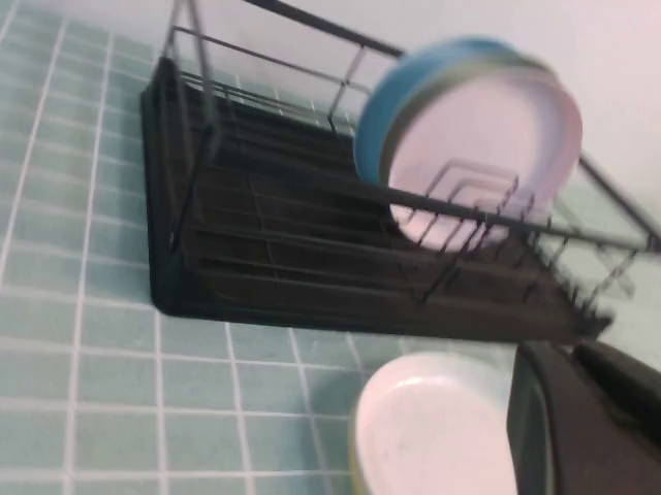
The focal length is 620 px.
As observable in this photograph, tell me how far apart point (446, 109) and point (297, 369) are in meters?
0.258

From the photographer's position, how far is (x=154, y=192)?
497 mm

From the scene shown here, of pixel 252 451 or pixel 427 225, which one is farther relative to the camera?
pixel 427 225

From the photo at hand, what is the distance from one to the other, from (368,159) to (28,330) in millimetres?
289

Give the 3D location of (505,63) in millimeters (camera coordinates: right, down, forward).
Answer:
(145, -154, 502)

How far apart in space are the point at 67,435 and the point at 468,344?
1.038 feet

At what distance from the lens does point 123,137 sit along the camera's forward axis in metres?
0.566

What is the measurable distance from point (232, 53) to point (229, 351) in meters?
0.455

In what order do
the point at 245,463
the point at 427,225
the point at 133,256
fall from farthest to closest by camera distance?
the point at 427,225 → the point at 133,256 → the point at 245,463

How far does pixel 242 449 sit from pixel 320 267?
16.0 cm

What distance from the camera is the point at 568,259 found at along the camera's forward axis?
718 mm

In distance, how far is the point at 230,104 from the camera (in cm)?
67.8

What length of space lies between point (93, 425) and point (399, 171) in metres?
0.333

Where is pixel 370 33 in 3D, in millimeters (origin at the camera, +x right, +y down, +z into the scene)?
(56, -271, 763)

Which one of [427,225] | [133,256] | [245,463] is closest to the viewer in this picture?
[245,463]

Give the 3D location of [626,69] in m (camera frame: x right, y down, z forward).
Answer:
(0.401, -0.248, 0.837)

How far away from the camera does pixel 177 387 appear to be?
1.278ft

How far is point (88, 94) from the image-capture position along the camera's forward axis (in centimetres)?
59.8

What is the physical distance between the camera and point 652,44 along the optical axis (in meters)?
0.817

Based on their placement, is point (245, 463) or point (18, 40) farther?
point (18, 40)

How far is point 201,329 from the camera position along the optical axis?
16.99 inches

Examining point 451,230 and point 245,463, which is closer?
point 245,463

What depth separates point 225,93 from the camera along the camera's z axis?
68.8 centimetres
